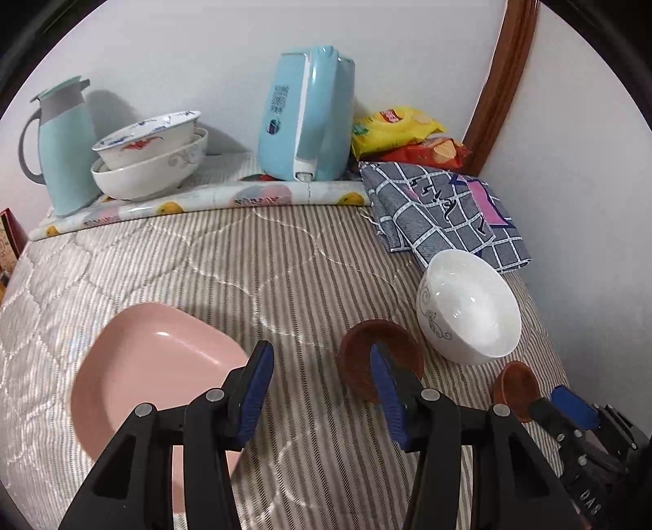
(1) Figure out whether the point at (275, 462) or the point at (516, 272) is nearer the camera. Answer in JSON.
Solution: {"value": "point at (275, 462)"}
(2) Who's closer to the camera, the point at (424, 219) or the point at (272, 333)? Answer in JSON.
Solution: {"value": "point at (272, 333)"}
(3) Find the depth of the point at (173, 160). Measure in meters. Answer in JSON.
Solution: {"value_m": 0.245}
